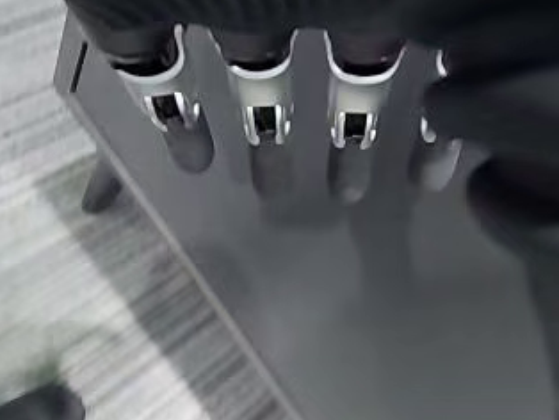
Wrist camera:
the spot at (177, 296) depth value	64.3 cm
the spot at (234, 267) depth value	35.6 cm
the spot at (467, 34) depth value	6.0 cm
the spot at (348, 105) depth value	16.2 cm
